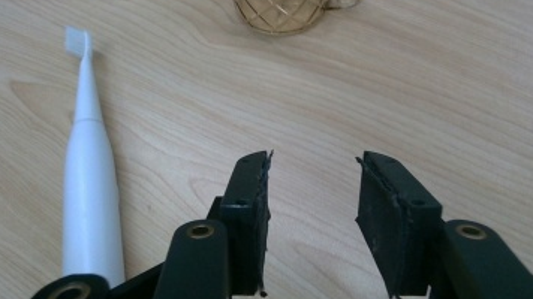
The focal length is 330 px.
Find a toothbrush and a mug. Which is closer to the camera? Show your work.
Toothbrush: at (92, 233), depth ~ 15.1 cm
Mug: at (282, 3), depth ~ 21.0 cm
Compare the depths: 15.1 < 21.0
Closer to the camera: toothbrush
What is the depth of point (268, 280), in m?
0.158
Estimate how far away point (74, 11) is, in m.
0.253
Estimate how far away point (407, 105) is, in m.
0.201
